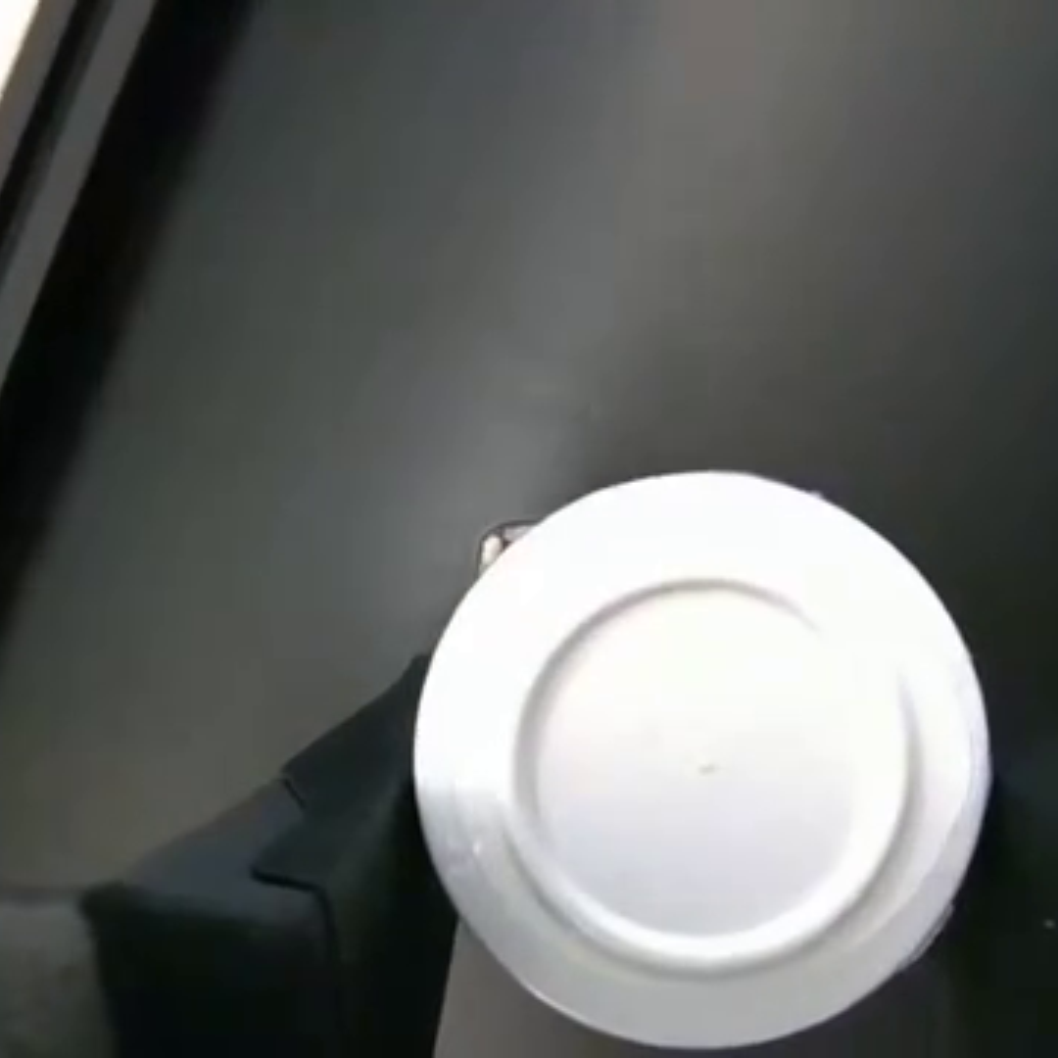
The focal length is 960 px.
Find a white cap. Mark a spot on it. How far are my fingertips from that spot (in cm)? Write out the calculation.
Where the fingertips would meet: at (663, 705), depth ≈ 11.0 cm
White cap: at (706, 762), depth ≈ 6.9 cm
Ahead = object depth − fingertip depth = 6.9 − 11.0 = -4.1 cm
Right of the fingertips ≈ -0.1 cm
Down from the fingertips ≈ -0.3 cm
Total distance = √(ahead² + right² + down²) = √((-4.1)² + (-0.1)² + (-0.3)²) = 4.1 cm
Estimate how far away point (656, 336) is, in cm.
18.4
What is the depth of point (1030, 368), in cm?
18.3
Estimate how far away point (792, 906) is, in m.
0.067
